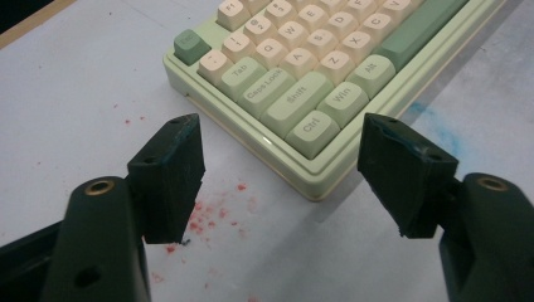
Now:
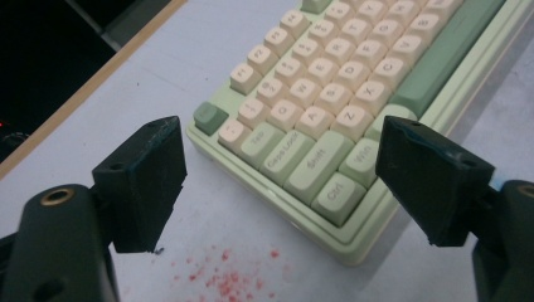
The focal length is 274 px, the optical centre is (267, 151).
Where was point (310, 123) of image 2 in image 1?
[294, 63]
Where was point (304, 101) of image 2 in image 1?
[291, 42]
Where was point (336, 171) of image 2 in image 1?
[315, 109]
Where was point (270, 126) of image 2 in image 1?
[253, 61]
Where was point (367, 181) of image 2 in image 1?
[342, 121]
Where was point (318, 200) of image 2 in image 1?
[293, 132]
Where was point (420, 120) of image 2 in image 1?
[398, 73]
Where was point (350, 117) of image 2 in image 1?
[334, 61]
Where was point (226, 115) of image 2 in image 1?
[208, 47]
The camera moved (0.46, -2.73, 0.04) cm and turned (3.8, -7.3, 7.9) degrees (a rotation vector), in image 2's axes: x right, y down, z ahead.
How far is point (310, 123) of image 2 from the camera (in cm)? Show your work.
Match in image 1: (294, 63)
Lens distortion: small
Without the rotation = (294, 63) rotated by (-3.8, 7.3, -7.9) degrees = (318, 76)
Shift in y = 76 - 123 = -47 px
Pixels from centre = 76 - 151 = -75 px
Depth = (focal length * move down - pixels from centre * move ahead) / shift = (274 * (-2.73) - (-75) * 0.04) / (-47) = (-748.02 - (-3)) / (-47) = -745.02 / (-47) = 15.9 cm
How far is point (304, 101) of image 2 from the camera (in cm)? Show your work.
Match in image 1: (291, 42)
Lens distortion: small
Without the rotation = (291, 42) rotated by (-3.8, 7.3, -7.9) degrees = (312, 56)
Shift in y = 56 - 101 = -45 px
Pixels from centre = 56 - 151 = -95 px
Depth = (focal length * move down - pixels from centre * move ahead) / shift = (274 * (-2.73) - (-95) * 0.04) / (-45) = (-748.02 - (-3.8)) / (-45) = -744.22 / (-45) = 16.5 cm
